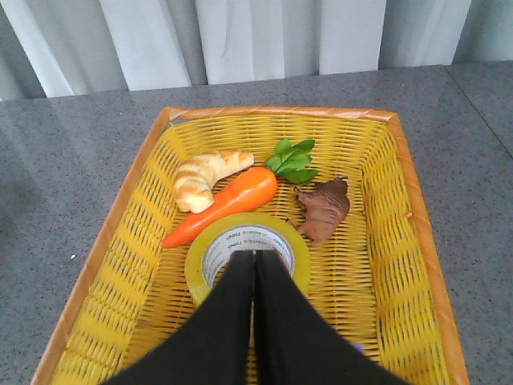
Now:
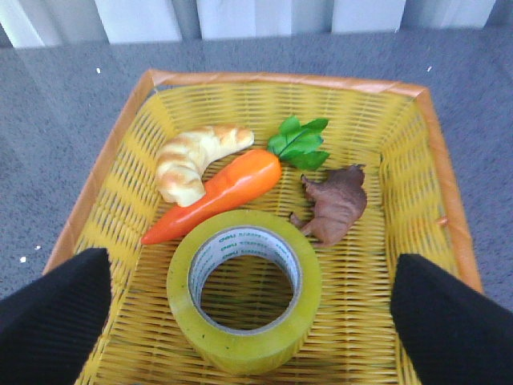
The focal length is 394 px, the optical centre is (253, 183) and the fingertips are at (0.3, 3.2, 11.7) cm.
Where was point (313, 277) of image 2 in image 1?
[303, 259]
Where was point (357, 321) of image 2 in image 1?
[344, 302]
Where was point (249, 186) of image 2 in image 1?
[251, 196]
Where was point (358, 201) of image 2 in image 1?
[342, 206]
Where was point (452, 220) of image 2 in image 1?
[416, 212]
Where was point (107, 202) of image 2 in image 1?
[134, 210]
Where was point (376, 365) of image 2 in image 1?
[361, 336]
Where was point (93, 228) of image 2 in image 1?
[124, 230]
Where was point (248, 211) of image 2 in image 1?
[250, 213]
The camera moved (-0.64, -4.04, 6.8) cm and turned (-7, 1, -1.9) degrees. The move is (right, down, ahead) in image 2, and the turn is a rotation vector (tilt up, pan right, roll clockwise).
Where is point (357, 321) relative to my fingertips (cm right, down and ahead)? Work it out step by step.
In image 1: (344, 302)
Lens distortion: small
Corrected for the turn = (344, 302) rotated by (7, -1, 1.9) degrees = (331, 253)
Parallax in y = 253 - 321 = -68 px
Pixels from centre = 253 - 183 = 70 px
Depth = (focal length * move down - pixels from centre * move ahead) / parallax = (394 * (-4.04) - 70 * 6.8) / (-68) = (-1591.76 - 476) / (-68) = -2067.76 / (-68) = 30.4 cm
Right of the camera = (x - centre x) * depth / focal length = (357 - 253) * 30.4 / 394 = 8.0 cm
Down from the camera = (y - centre y) * depth / focal length = (321 - 183) * 30.4 / 394 = 10.6 cm
From the fingertips = (right, down, depth) - fingertips = (8.0, 10.6, 30.4) - (0.3, 3.2, 11.7) = (7.7, 7.4, 18.7) cm
Between the fingers? no
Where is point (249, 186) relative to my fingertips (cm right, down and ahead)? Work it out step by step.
In image 1: (251, 196)
Lens distortion: small
Corrected for the turn = (251, 196) rotated by (7, -1, 1.9) degrees = (244, 148)
Parallax in y = 148 - 186 = -38 px
Pixels from centre = 148 - 183 = -35 px
Depth = (focal length * move down - pixels from centre * move ahead) / parallax = (394 * (-4.04) - (-35) * 6.8) / (-38) = (-1591.76 - (-238)) / (-38) = -1353.76 / (-38) = 35.6 cm
Right of the camera = (x - centre x) * depth / focal length = (249 - 253) * 35.6 / 394 = -0.4 cm
Down from the camera = (y - centre y) * depth / focal length = (186 - 183) * 35.6 / 394 = 0.3 cm
From the fingertips = (right, down, depth) - fingertips = (-0.4, 0.3, 35.6) - (0.3, 3.2, 11.7) = (-0.7, -2.9, 23.9) cm
Between the fingers? no
